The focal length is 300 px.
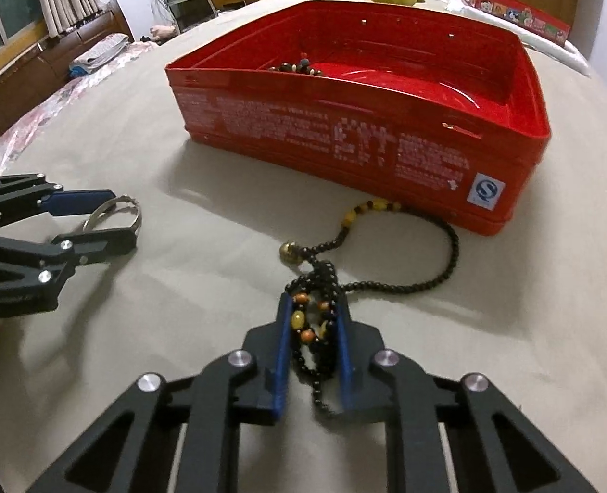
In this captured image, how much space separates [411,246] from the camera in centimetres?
14.1

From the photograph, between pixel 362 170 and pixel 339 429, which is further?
pixel 362 170

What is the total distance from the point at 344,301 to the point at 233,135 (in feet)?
0.450

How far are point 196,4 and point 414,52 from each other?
7.823 feet

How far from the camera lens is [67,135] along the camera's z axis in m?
0.289

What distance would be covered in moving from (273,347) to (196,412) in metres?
0.034

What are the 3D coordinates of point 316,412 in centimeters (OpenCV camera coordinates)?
(0.5, 6.6, 10.3)

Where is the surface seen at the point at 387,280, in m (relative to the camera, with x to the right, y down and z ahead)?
(0.039, 0.016, 0.133)

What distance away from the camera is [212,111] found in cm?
17.6

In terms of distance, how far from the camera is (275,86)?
0.447 ft

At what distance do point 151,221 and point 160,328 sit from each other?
0.244 feet

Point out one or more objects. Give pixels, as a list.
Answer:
- bead necklace (360,263)

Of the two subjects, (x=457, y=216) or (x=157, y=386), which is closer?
(x=157, y=386)

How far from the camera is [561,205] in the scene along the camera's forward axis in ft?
0.466

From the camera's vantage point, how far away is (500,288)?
0.121m

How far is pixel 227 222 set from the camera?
0.534ft

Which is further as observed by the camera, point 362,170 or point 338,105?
point 362,170

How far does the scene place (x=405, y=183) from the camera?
0.143 metres
